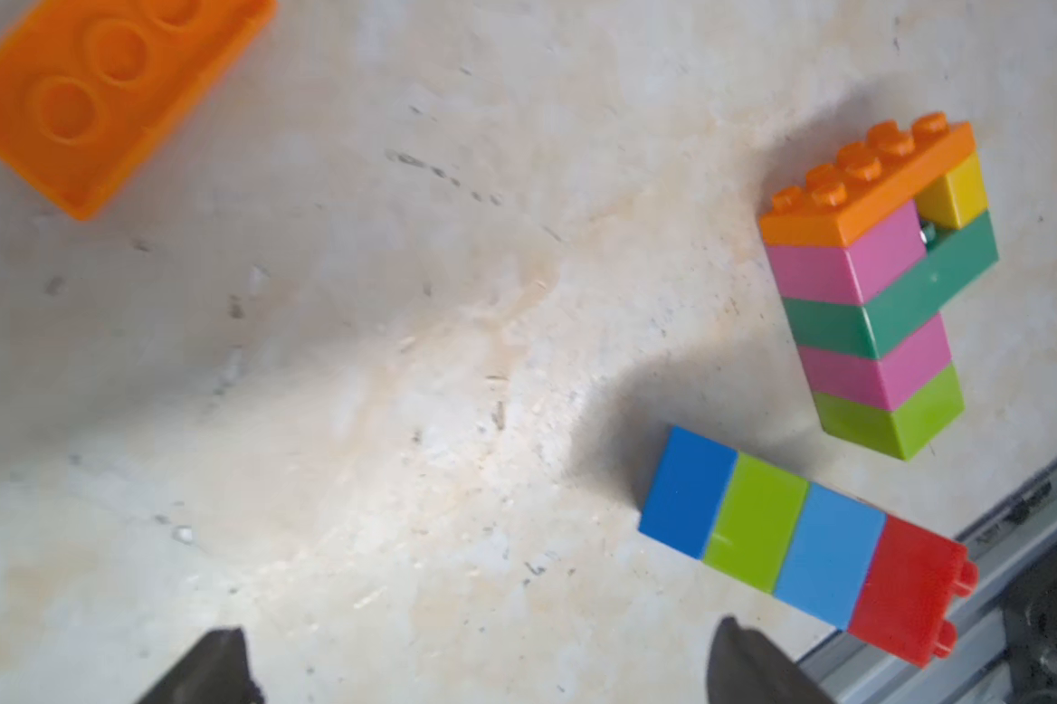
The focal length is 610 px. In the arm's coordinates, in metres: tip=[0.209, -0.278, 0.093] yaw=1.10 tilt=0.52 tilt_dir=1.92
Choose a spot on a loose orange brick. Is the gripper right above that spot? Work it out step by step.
Loose orange brick: pixel (112, 48)
Spot straight below the gripper: (362, 471)
Error right in the picture: about -0.053 m
Error up in the picture: about 0.098 m
Picture right, in the arm's axes = (cos(yaw), sin(yaw)) = (cos(1.10), sin(1.10)) = (0.454, 0.891)
Picture up, in the arm's axes = (-sin(yaw), cos(yaw)) = (-0.891, 0.454)
Move = error right * picture right + error up * picture up = -0.053 * (0.454, 0.891) + 0.098 * (-0.891, 0.454) = (-0.111, -0.003) m
Goal = tip + move = (0.209, -0.278) + (-0.111, -0.003) = (0.098, -0.281) m
Length of the move = sqrt((-0.111)^2 + (-0.003)^2) = 0.111 m
Lined up (within 0.02 m)? 0.111 >= 0.02, so no
